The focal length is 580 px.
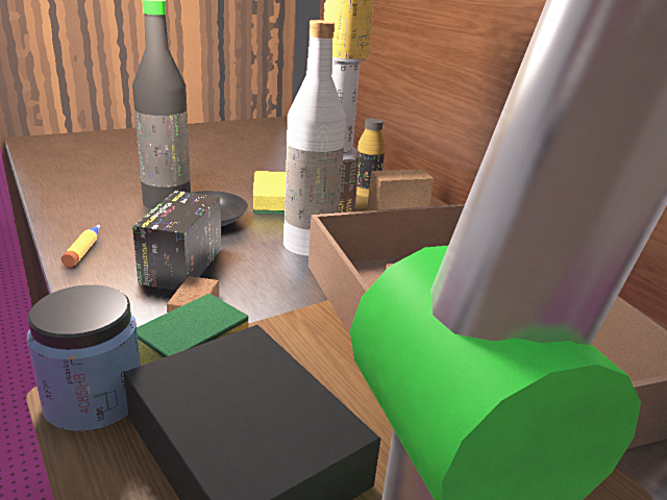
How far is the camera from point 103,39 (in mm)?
1178

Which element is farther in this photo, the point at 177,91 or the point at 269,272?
the point at 177,91

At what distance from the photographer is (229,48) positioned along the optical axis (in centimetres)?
132.0

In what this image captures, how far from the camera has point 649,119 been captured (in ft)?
0.627

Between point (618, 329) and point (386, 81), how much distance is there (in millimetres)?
802

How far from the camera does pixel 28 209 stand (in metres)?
0.869

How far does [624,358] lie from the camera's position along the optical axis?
1.957ft

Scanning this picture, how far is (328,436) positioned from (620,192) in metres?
0.298

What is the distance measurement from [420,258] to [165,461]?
0.919 ft

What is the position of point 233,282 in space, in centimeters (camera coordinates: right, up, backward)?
(-12.5, -4.1, -72.2)

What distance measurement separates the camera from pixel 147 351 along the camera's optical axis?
0.543m

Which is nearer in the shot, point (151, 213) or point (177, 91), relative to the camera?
point (151, 213)

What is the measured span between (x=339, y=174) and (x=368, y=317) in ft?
1.647

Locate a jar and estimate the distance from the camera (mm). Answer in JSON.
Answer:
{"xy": [82, 355], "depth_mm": 449}

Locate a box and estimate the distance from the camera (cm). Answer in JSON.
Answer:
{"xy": [248, 424], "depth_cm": 43.6}

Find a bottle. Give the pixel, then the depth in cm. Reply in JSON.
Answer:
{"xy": [370, 154], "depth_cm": 97.7}

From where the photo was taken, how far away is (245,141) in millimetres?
1255

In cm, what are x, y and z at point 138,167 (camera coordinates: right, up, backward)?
(-36.1, 15.3, -106.5)

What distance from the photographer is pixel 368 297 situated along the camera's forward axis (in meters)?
0.289

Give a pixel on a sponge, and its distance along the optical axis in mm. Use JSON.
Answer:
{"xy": [269, 193], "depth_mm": 909}

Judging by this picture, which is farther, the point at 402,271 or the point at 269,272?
the point at 269,272
